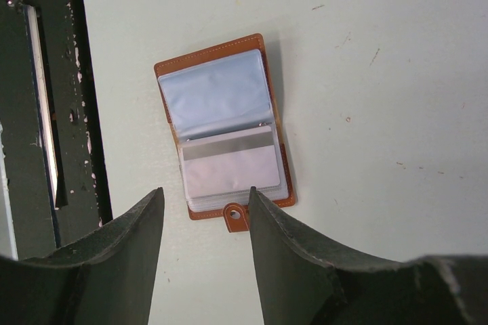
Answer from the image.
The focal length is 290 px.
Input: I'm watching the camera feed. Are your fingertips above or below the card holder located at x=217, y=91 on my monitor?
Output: In the photo, the fingertips are below the card holder located at x=217, y=91.
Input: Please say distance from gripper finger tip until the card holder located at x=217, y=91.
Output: The gap is 138 millimetres.
